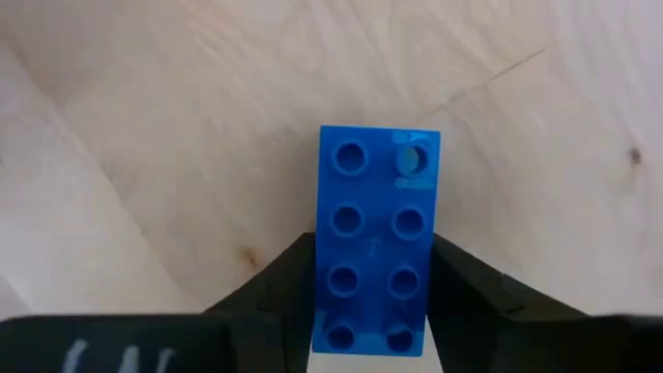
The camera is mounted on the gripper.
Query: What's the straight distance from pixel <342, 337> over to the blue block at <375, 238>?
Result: 2.9cm
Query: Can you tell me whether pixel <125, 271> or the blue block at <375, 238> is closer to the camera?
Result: the blue block at <375, 238>
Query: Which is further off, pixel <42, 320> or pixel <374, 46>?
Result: pixel <374, 46>
